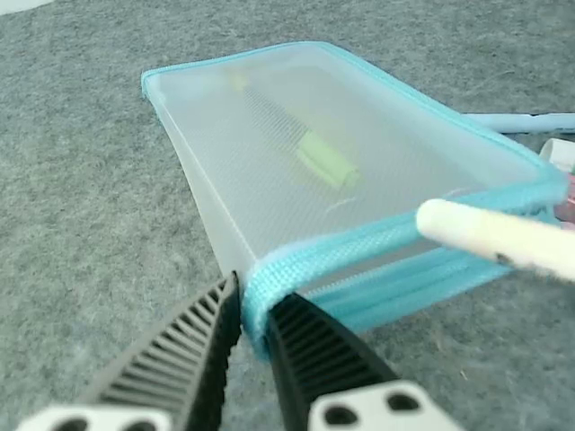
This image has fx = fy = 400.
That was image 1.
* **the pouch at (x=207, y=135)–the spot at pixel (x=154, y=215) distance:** 6 cm
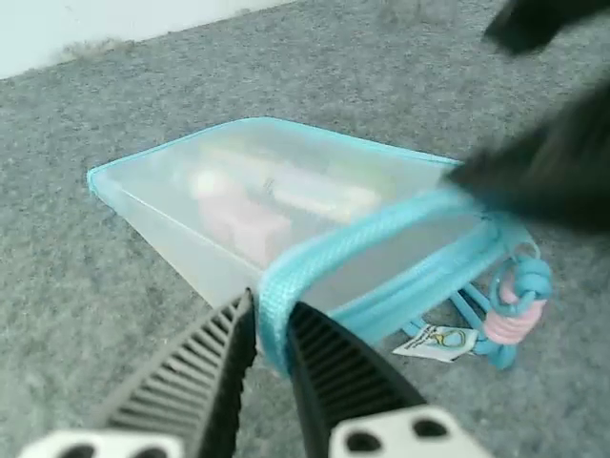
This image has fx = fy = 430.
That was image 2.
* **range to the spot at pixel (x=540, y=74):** 34 cm
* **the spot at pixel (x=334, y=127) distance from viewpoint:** 31 cm
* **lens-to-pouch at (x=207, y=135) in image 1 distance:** 21 cm
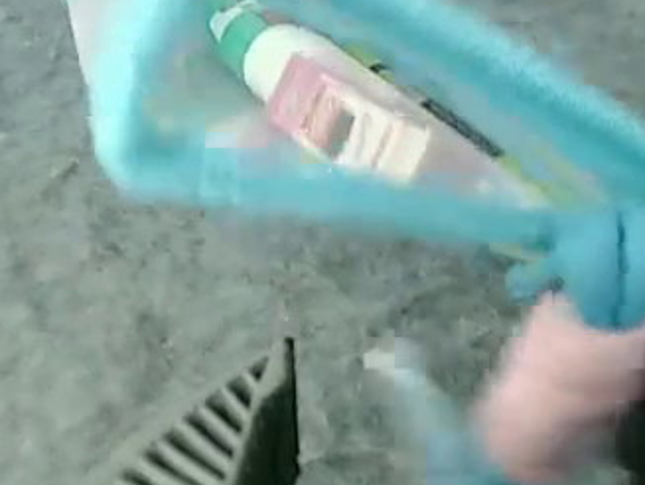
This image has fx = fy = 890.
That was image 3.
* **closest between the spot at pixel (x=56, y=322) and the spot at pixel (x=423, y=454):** the spot at pixel (x=423, y=454)
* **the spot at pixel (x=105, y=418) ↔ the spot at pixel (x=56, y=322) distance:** 4 cm
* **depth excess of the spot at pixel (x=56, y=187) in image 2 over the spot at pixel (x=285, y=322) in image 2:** 18 cm
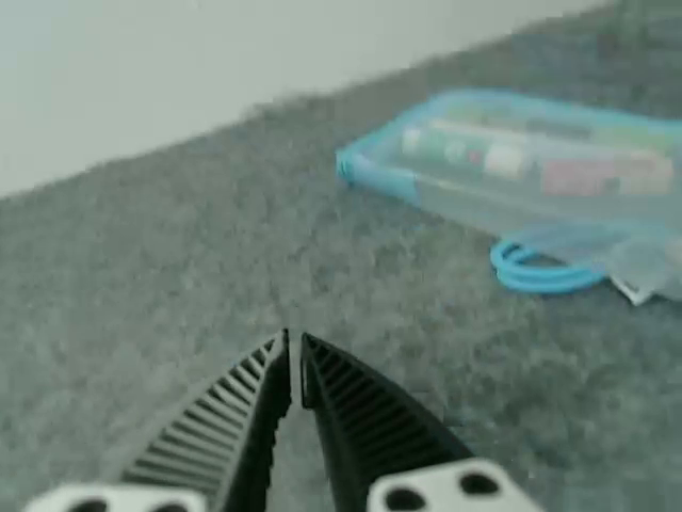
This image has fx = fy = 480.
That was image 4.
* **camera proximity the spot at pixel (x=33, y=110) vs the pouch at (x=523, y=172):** the pouch at (x=523, y=172)
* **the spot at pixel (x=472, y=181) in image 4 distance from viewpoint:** 32 cm
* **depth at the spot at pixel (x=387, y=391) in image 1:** 8 cm
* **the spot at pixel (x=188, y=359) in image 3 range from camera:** 24 cm
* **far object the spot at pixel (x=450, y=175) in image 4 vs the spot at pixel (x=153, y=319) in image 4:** the spot at pixel (x=450, y=175) in image 4
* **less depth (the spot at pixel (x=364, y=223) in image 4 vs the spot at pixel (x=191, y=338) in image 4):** the spot at pixel (x=191, y=338) in image 4
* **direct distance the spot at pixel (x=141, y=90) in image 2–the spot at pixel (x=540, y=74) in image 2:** 32 cm
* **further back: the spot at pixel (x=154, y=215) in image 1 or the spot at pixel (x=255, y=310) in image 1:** the spot at pixel (x=154, y=215) in image 1
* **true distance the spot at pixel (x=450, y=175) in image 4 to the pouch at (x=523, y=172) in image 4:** 5 cm
